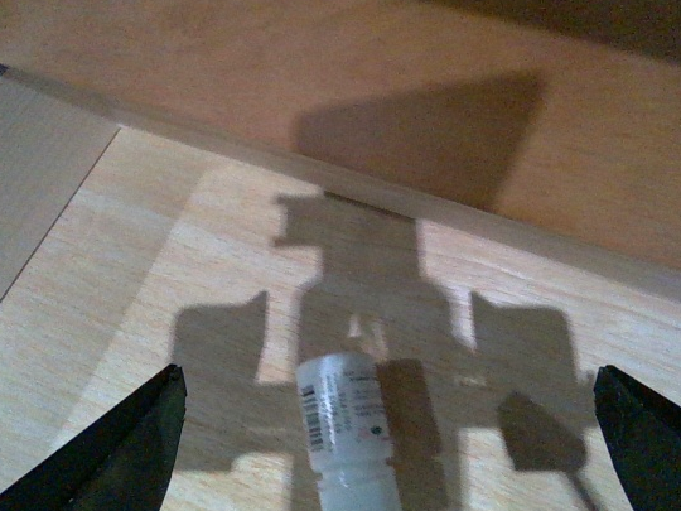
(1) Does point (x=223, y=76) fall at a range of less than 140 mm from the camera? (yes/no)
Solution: Yes.
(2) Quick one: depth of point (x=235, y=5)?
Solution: ~84 mm.
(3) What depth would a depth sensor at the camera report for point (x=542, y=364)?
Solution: ~199 mm.
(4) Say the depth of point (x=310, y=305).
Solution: ~214 mm.
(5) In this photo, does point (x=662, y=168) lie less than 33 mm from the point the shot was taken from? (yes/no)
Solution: No.
